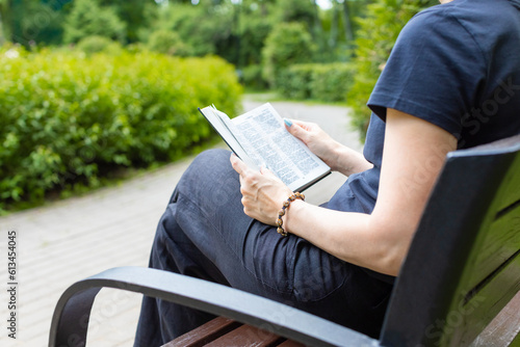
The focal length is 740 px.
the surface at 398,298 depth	75.2 cm
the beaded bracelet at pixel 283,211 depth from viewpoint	97.0 cm
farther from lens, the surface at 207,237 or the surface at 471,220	The surface at 207,237
